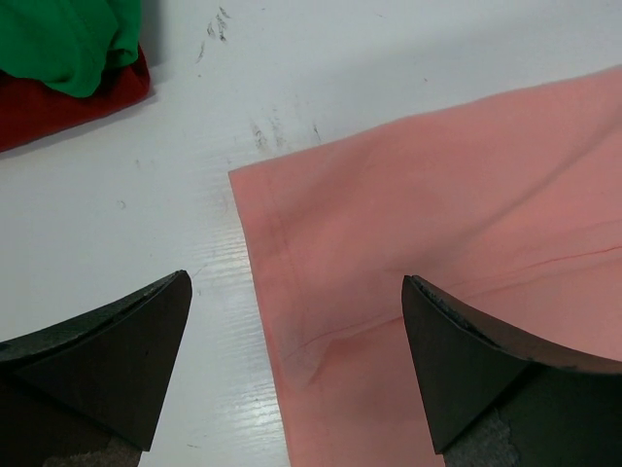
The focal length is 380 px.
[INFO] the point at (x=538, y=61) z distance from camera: 247 mm
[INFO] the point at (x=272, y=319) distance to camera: 247 mm
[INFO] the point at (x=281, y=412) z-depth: 243 mm
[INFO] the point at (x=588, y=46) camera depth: 245 mm
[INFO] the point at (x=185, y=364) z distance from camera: 250 mm
